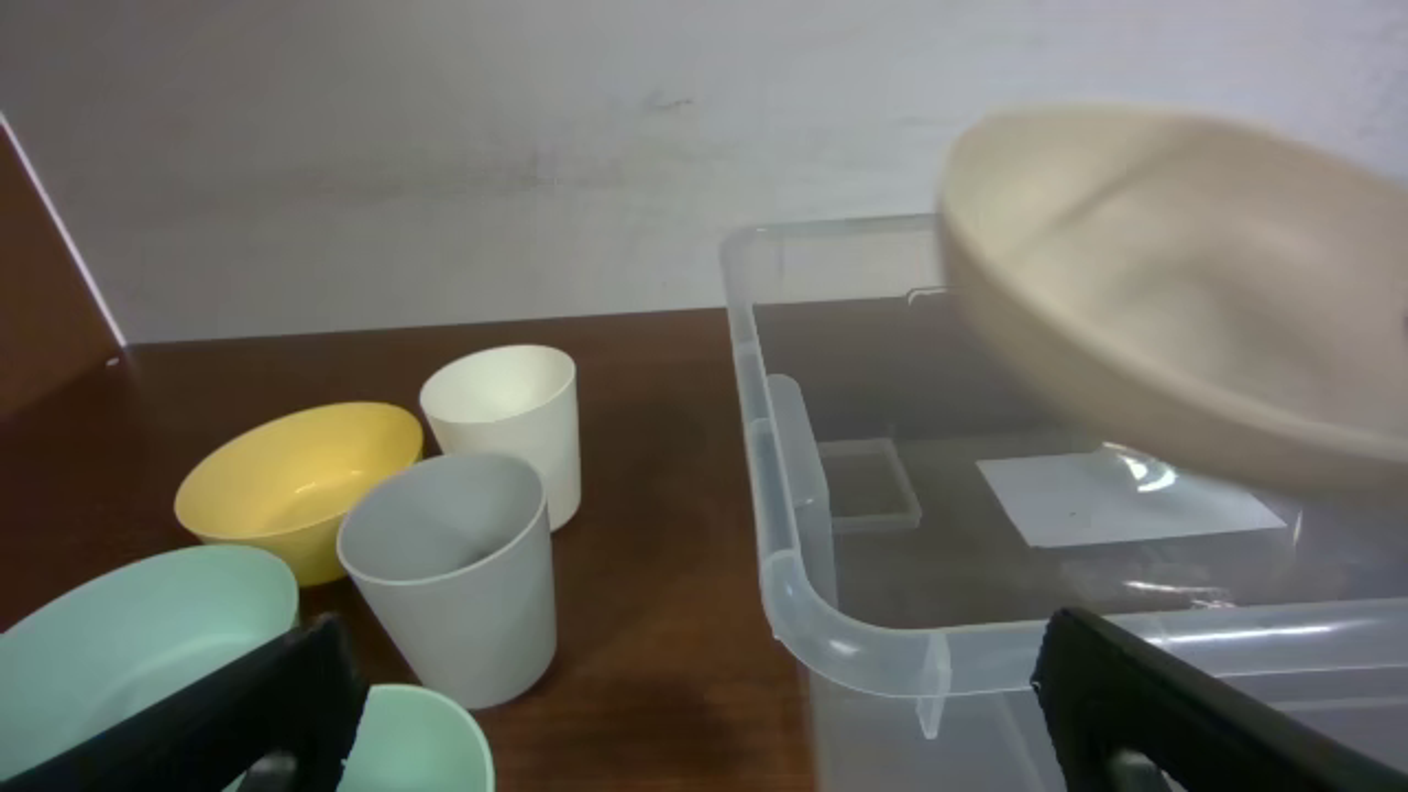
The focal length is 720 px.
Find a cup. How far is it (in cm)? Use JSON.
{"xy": [500, 397], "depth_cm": 37.8}
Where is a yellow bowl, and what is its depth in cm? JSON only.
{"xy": [267, 496], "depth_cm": 39.8}
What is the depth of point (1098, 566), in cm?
32.7
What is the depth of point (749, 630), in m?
0.314
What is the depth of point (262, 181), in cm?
59.6
